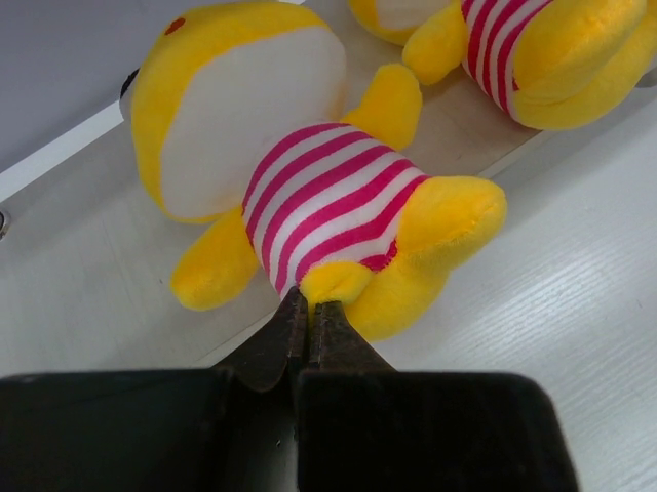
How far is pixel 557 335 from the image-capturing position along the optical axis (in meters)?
0.241

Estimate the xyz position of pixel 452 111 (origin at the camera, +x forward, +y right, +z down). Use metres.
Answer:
(0.238, 0.072, -0.084)

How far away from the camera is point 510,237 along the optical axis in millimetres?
269

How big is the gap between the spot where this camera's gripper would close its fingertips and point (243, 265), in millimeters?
43

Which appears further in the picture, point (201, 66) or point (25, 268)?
point (25, 268)

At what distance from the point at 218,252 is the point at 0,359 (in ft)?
0.621

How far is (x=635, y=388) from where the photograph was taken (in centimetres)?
22.2

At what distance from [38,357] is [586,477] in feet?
1.062

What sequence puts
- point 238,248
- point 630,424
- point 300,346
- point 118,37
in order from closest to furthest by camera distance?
point 300,346, point 238,248, point 630,424, point 118,37

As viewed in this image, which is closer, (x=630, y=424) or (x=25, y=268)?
(x=630, y=424)

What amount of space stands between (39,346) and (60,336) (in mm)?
15

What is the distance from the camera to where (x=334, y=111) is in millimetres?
190

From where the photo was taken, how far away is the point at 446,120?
237 millimetres

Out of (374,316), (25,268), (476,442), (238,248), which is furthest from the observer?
(25,268)

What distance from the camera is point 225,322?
22.4 centimetres

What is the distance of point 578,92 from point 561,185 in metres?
0.111

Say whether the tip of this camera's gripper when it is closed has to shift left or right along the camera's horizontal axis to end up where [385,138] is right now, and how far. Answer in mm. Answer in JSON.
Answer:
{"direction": "right", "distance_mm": 30}

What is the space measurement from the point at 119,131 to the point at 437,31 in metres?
0.235

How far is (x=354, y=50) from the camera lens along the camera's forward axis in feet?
0.883

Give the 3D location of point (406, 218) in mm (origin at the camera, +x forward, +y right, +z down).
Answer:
(140, 26, -11)

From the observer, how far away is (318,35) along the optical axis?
0.565 ft

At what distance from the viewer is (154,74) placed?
0.513ft

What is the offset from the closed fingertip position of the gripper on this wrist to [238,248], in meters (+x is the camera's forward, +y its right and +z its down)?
(0.025, -0.034, -0.018)

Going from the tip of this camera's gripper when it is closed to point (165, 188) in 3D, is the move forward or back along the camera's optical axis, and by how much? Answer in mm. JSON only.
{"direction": "forward", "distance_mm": 24}

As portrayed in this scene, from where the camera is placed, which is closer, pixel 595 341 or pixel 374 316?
pixel 374 316

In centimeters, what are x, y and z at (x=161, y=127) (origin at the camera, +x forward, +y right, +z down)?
(15.9, -6.8, -5.0)

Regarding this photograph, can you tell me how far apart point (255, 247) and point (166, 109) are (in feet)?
0.211
